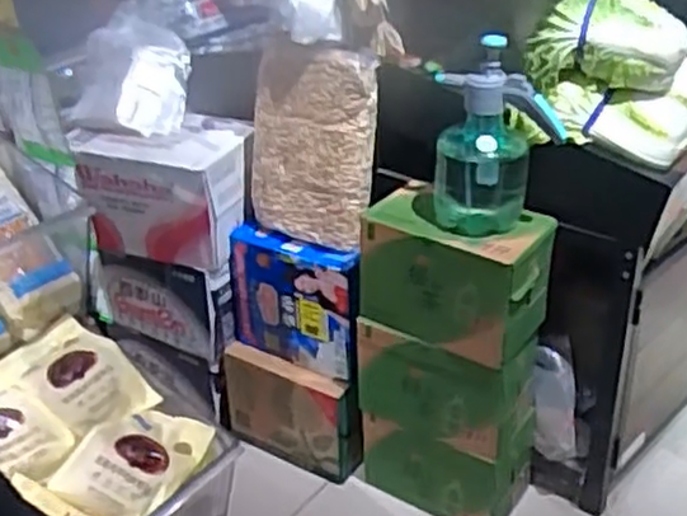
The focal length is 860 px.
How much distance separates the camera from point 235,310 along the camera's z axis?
1.930 meters

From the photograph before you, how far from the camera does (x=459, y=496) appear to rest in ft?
5.788

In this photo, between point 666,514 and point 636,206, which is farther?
point 666,514

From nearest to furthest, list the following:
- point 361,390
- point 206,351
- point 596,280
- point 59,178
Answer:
point 59,178, point 596,280, point 361,390, point 206,351

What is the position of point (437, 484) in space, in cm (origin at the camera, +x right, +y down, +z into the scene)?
(19.3, 46.3, 178.6)

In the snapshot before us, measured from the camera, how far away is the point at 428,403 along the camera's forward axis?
1699mm

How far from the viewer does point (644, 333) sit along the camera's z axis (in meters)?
1.735

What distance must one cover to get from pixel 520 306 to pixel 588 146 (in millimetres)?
305

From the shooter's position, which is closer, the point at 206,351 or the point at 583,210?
the point at 583,210

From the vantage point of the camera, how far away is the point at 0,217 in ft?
3.610

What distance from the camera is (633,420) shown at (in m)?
1.803

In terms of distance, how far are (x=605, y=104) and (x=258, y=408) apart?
102.5cm

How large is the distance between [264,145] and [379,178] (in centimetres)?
24.7

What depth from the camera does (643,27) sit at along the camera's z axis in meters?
1.378

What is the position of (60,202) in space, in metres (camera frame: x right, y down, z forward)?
(-0.353, -0.070, 1.097)

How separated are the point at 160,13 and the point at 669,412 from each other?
1.538 m

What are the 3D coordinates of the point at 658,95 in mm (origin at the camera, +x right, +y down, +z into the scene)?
(528, -271, 1417)

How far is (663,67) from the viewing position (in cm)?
138.5

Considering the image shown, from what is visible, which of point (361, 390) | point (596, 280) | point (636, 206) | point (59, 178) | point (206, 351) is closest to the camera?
point (59, 178)

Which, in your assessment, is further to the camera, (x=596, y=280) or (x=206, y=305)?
(x=206, y=305)

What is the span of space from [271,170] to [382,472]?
26.88 inches

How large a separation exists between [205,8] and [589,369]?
125.2 centimetres

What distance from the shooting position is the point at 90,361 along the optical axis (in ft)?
3.489
